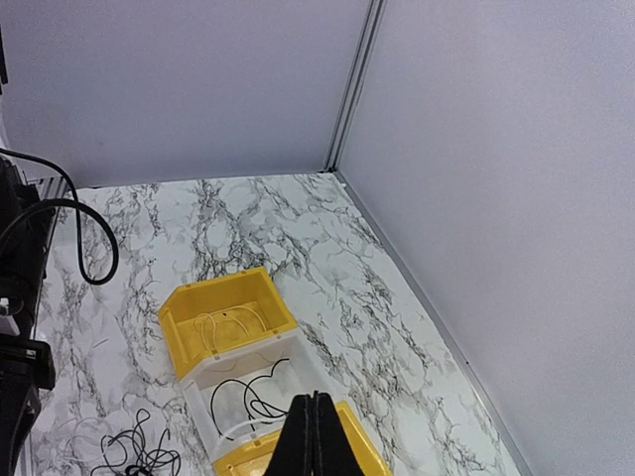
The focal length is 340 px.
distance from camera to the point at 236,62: 698mm
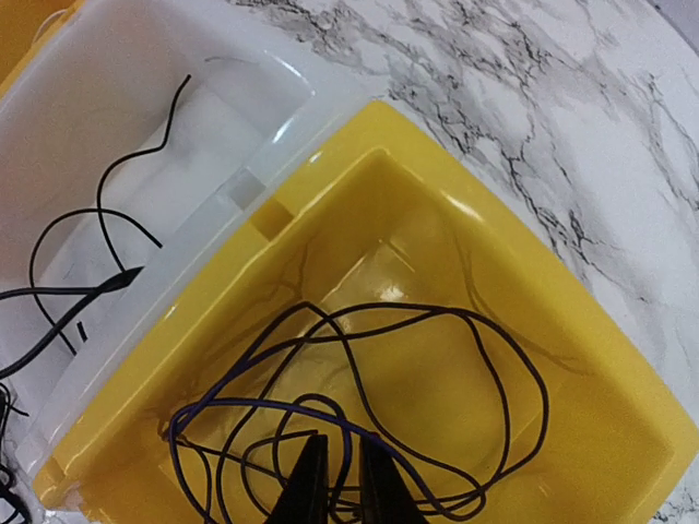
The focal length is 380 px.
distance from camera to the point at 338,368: 141mm
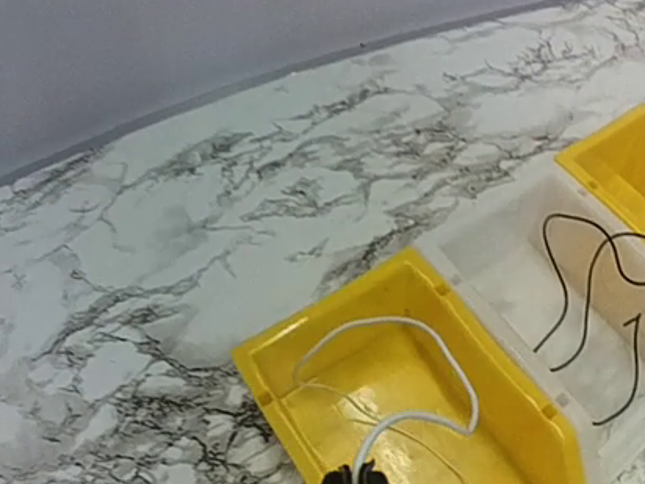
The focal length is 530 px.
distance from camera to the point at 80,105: 487mm
